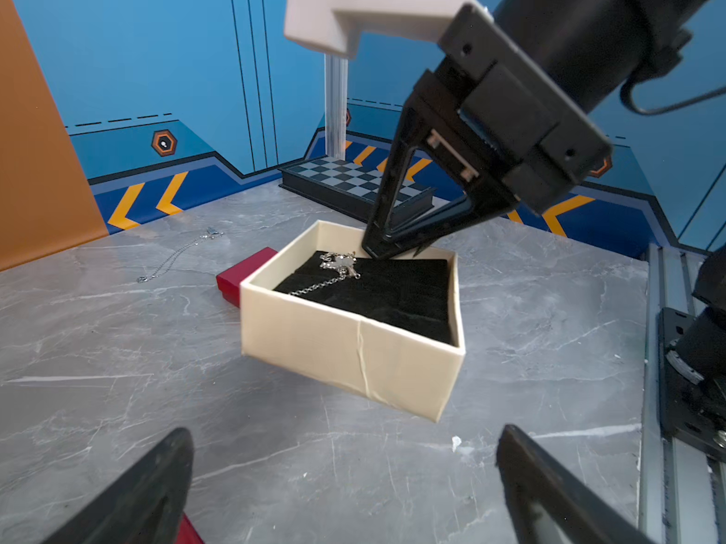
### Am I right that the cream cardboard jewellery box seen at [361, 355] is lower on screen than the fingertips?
No.

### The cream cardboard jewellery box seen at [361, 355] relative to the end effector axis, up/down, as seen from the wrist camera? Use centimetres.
Target offset 1.2cm up.

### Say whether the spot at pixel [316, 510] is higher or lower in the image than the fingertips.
In the image, the spot at pixel [316, 510] appears lower than the fingertips.

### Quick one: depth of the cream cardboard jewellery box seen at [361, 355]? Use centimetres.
Estimated at 11.1cm.

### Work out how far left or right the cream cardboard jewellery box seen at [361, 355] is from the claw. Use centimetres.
That's 0.5cm to the right.

